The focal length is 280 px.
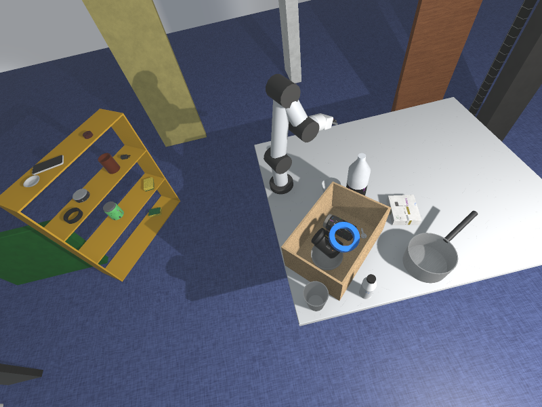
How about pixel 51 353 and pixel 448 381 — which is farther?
pixel 51 353

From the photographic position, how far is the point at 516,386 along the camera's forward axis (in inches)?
53.29

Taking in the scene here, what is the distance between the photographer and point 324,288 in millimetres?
1028

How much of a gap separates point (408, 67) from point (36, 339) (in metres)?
3.19

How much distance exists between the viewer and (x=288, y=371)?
1.51 meters

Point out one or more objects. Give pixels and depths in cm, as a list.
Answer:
- box [403,210]: 123.9 cm
- bottle [368,286]: 98.8 cm
- cup [316,295]: 110.7 cm

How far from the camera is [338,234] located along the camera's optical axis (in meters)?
1.21

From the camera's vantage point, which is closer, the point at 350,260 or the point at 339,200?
the point at 350,260

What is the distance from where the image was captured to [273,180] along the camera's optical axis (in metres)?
1.45

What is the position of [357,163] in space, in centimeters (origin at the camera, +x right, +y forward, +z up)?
(34.3, 111.6, 15.7)

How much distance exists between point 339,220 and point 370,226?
0.16m

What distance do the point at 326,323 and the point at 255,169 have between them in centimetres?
134.5

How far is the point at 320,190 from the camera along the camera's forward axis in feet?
4.64

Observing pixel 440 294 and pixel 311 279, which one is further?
pixel 440 294

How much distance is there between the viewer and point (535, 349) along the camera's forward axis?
143.0 cm

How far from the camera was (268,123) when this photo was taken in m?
2.78

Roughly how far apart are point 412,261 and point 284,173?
25.99 inches

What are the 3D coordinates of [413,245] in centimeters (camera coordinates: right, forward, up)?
(59.5, 117.4, -17.7)
